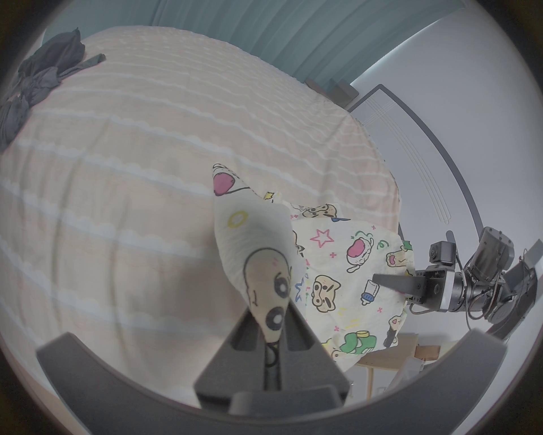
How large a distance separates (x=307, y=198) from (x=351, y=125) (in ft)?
1.96

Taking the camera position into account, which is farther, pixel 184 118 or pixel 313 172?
pixel 313 172

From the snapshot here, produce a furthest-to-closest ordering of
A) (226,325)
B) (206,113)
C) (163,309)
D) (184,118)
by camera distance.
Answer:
1. (206,113)
2. (184,118)
3. (226,325)
4. (163,309)

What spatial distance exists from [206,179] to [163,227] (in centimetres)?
8.3

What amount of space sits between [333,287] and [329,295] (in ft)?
0.04

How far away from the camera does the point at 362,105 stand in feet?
2.97

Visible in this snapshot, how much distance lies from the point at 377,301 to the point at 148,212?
0.922 feet

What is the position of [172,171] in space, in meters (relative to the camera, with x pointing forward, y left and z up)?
(0.159, 0.124, 0.058)

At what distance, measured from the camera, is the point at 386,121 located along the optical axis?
0.74 m

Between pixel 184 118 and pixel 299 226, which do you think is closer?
pixel 299 226

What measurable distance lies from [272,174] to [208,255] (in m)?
0.17

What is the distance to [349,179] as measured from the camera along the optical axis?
44.5cm

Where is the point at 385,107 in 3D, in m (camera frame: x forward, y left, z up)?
(0.736, -0.841, 0.810)

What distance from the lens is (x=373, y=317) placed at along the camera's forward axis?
0.439ft

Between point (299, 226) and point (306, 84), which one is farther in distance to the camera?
point (306, 84)

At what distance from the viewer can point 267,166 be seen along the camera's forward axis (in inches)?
10.02

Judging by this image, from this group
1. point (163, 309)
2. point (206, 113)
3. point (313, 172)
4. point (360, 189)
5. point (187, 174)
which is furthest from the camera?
point (360, 189)

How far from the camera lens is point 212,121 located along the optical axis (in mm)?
225

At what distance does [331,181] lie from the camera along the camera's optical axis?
0.36 m

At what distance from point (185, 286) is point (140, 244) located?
6.0 centimetres

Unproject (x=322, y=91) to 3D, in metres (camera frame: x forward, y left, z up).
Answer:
(1.044, -0.476, 1.152)

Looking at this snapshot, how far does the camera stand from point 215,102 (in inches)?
9.86

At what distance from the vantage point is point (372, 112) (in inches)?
32.85
